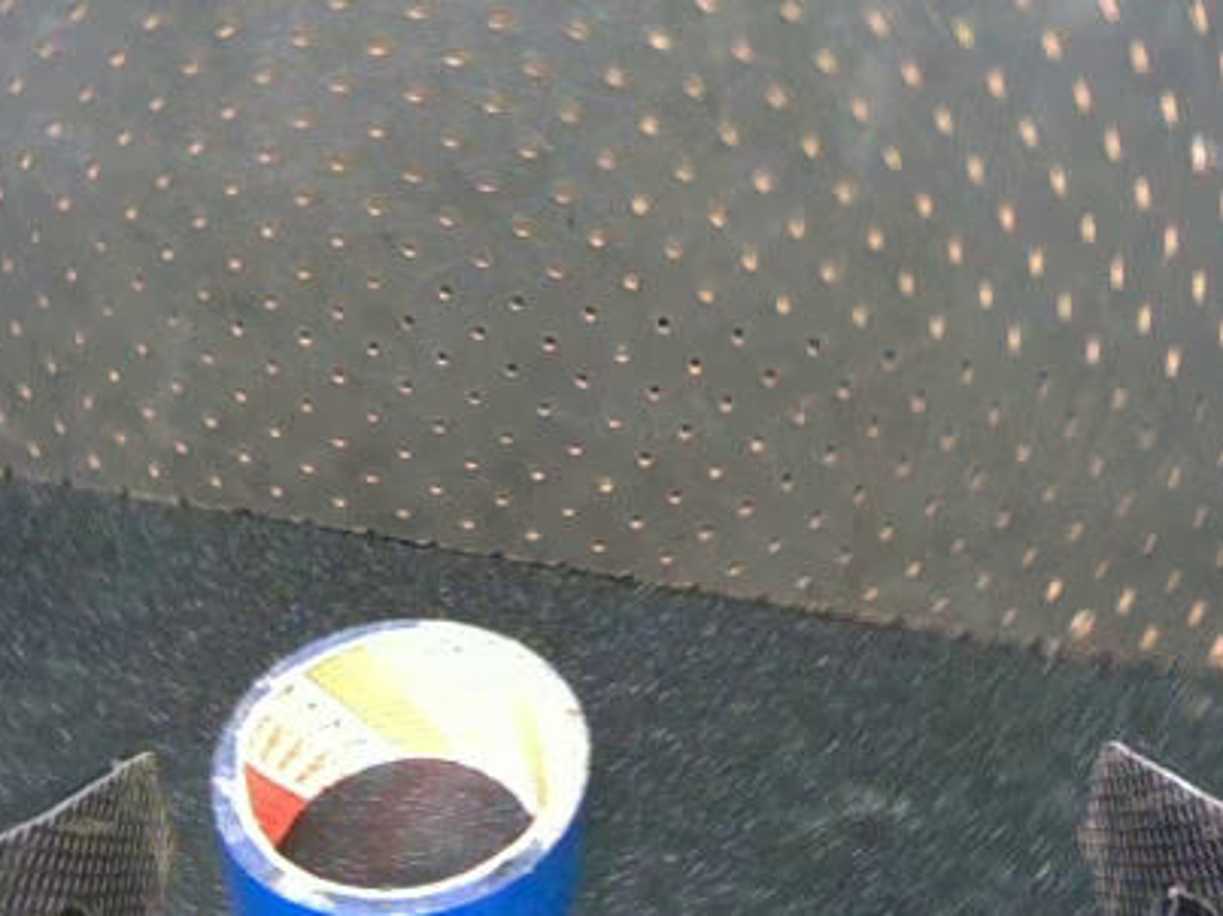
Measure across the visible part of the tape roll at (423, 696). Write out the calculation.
Physical span: about 7.9 cm
Opposite edges: (213, 808), (578, 808)
Span in pixels = 578 - 213 = 365 px
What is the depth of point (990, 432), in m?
0.336
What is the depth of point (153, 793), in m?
0.094
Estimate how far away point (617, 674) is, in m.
0.338
